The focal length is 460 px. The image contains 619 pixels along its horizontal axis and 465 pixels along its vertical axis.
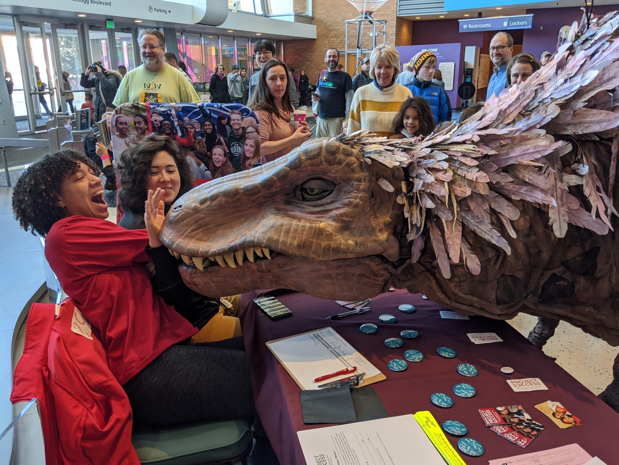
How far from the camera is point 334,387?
1.40m

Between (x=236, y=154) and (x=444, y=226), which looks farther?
(x=236, y=154)

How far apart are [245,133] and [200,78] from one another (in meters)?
14.6

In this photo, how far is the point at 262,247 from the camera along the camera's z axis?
1.45 metres

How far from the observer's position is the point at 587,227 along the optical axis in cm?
135

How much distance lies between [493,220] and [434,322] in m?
0.56

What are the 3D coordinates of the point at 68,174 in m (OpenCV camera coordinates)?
(-0.99, -0.24, 1.87)

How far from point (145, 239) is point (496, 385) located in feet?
4.38

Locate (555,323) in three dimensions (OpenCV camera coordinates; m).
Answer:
(1.15, 0.42, 2.14)

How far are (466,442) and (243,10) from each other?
17905mm

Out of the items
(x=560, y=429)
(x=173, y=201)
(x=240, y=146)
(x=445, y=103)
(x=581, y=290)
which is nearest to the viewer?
(x=560, y=429)

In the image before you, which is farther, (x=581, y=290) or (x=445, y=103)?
(x=445, y=103)

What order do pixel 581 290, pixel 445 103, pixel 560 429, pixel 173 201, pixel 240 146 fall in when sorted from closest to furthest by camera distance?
1. pixel 560 429
2. pixel 581 290
3. pixel 173 201
4. pixel 240 146
5. pixel 445 103

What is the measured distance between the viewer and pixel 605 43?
142cm

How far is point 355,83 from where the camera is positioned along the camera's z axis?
680 centimetres

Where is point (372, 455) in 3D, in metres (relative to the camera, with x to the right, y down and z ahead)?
(0.16, 0.56, 1.16)

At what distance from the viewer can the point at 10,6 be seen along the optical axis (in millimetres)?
8778

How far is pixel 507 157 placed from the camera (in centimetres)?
141

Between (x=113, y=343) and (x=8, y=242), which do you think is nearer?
(x=113, y=343)

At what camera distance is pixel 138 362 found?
163 centimetres

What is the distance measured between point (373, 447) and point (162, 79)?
10.8 ft

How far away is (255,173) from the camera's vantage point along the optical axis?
5.21ft

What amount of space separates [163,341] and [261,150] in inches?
74.6
